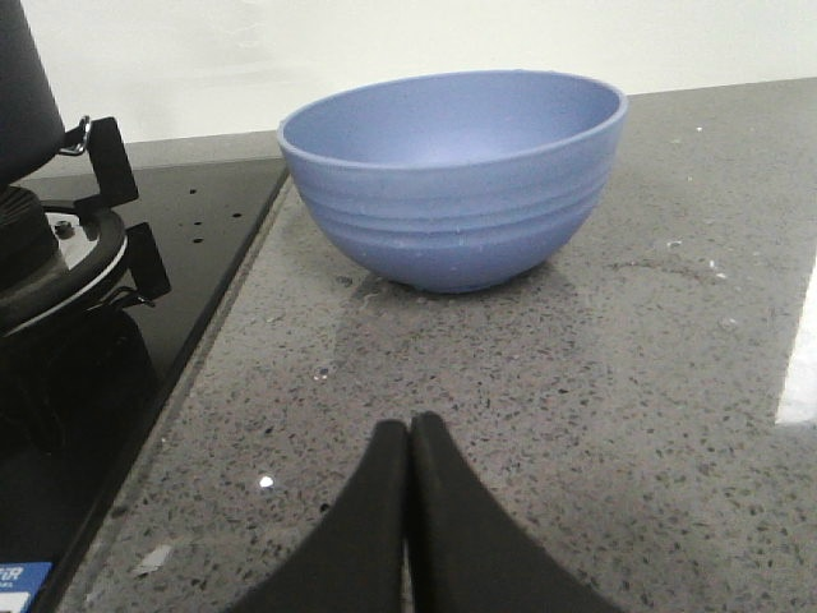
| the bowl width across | 12.5 cm. |
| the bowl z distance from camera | 21.4 cm. |
